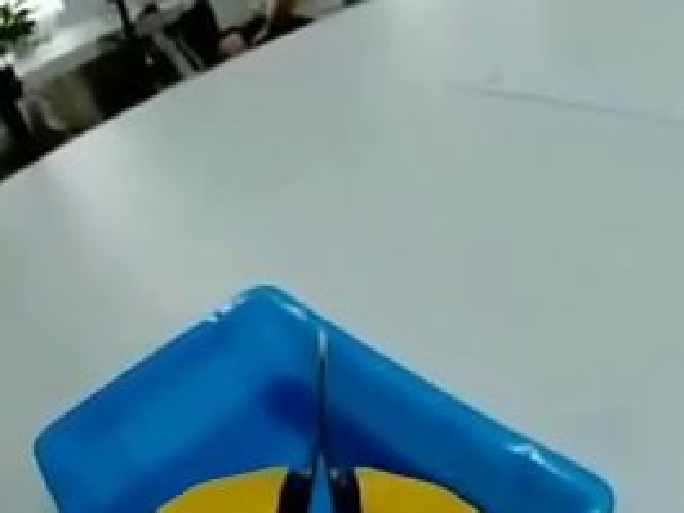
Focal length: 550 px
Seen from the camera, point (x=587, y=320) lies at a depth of 24.1 cm.
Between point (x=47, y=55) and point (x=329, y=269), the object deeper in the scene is point (x=47, y=55).
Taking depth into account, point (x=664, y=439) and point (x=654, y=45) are 48.8 cm apart.
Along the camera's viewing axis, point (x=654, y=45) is 49.6 cm out.
